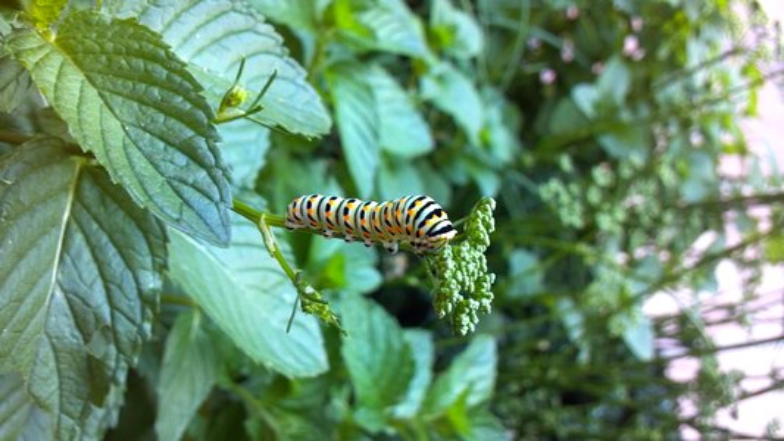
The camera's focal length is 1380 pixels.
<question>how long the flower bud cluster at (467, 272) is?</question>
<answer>That's around 1.2 in.</answer>
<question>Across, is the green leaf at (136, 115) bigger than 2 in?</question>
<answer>No</answer>
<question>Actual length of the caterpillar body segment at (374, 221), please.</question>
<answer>1.5 in.</answer>
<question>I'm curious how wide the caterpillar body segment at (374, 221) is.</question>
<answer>0.4 in or so.</answer>
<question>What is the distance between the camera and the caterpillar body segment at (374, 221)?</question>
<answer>11.8 in.</answer>
